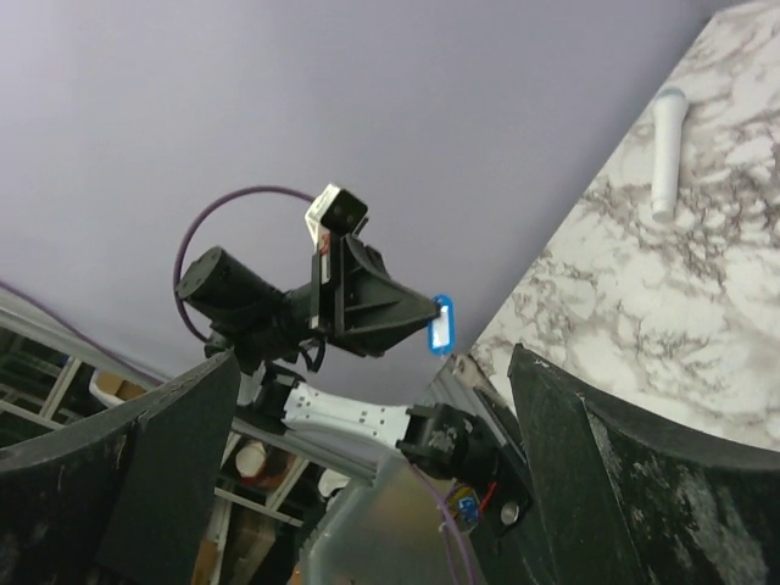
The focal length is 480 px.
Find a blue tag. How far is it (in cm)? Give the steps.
Location: (443, 326)
Edge pixels: (441, 295), (441, 355)
Apparent size = 355 - 295 = 60 px
Actual size ≈ 4.6 cm
Distance from the camera = focal length × actual size / apparent size = 480 × 4.6 / 60 = 36.8 cm
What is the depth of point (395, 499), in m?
0.87
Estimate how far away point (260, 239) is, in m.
0.80
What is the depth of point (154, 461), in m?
0.10
